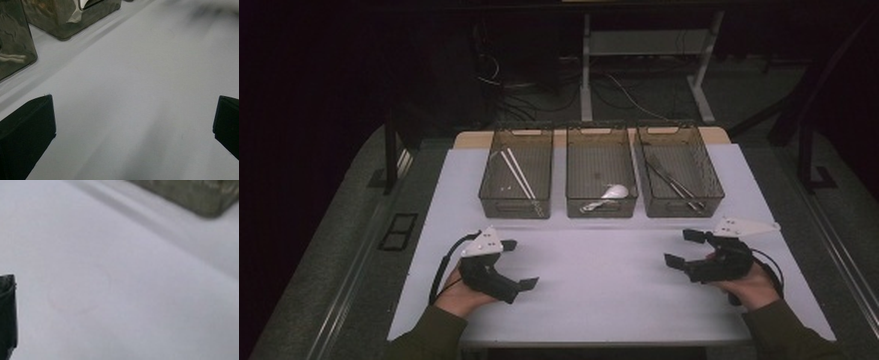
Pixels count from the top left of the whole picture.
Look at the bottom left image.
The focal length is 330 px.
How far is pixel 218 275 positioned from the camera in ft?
0.627

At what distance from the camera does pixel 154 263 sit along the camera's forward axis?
205mm

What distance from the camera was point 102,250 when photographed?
0.220 meters

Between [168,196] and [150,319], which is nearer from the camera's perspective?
[150,319]

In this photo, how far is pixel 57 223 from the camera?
24.7 cm

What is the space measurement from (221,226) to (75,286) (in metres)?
0.102

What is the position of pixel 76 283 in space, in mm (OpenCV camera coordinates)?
(-26, 8, 204)

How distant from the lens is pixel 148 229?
0.744ft

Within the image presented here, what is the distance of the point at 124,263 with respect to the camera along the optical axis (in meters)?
0.209

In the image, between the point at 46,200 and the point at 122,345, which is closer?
the point at 122,345

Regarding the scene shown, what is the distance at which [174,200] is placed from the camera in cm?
23.9

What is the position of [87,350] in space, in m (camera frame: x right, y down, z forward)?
(-0.017, 0.041, 0.171)

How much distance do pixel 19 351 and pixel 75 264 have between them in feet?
0.217

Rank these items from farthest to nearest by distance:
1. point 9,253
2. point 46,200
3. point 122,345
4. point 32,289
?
point 46,200
point 9,253
point 32,289
point 122,345

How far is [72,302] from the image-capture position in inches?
7.62

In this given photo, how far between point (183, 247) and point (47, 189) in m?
0.136

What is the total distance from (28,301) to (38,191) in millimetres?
121

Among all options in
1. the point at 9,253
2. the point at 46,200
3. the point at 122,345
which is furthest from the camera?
the point at 46,200

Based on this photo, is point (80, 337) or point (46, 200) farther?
point (46, 200)

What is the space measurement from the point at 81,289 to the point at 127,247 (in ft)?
0.138

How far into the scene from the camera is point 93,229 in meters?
0.236

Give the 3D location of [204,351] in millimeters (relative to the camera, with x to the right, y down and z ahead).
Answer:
(41, 39, 161)

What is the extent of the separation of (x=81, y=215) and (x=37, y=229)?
0.035 m
